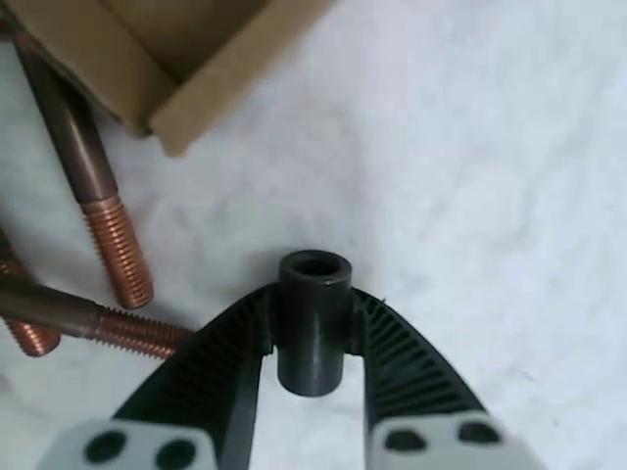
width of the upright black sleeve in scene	0.019m.
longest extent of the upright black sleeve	0.039m.
